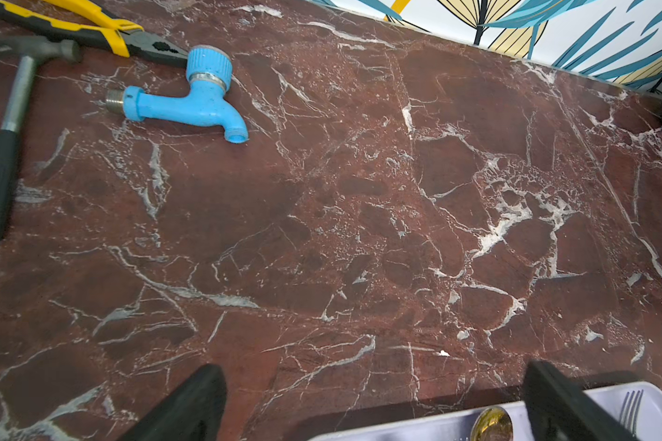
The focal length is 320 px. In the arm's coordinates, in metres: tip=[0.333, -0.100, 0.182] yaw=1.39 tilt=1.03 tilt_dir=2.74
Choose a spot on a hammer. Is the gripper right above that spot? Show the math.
Hammer: at (4, 135)
Going straight down, the gripper lands at: (296, 385)
Error right in the picture ≈ -0.232 m
Error up in the picture ≈ 0.150 m
Picture right, in the arm's axes = (cos(yaw), sin(yaw)) = (cos(1.39), sin(1.39)) = (0.180, 0.984)
Picture up, in the arm's axes = (-sin(yaw), cos(yaw)) = (-0.984, 0.180)
Move = error right * picture right + error up * picture up = -0.232 * (0.180, 0.984) + 0.150 * (-0.984, 0.180) = (-0.189, -0.201) m
Goal = tip + move = (0.333, -0.100) + (-0.189, -0.201) = (0.144, -0.301) m
Distance to move = sqrt((-0.189)^2 + (-0.201)^2) = 0.276 m
Lined up (within 0.02 m)? 0.276 >= 0.02, so no
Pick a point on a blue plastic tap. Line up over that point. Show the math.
Blue plastic tap: at (190, 105)
Going straight down, the gripper lands at: (296, 385)
Error right in the picture ≈ -0.120 m
Error up in the picture ≈ 0.199 m
Picture right, in the arm's axes = (cos(yaw), sin(yaw)) = (cos(1.39), sin(1.39)) = (0.180, 0.984)
Picture up, in the arm's axes = (-sin(yaw), cos(yaw)) = (-0.984, 0.180)
Move = error right * picture right + error up * picture up = -0.120 * (0.180, 0.984) + 0.199 * (-0.984, 0.180) = (-0.217, -0.082) m
Goal = tip + move = (0.333, -0.100) + (-0.217, -0.082) = (0.116, -0.182) m
Distance to move = sqrt((-0.217)^2 + (-0.082)^2) = 0.232 m
Lined up already (within 0.02 m)? 0.232 >= 0.02, so no
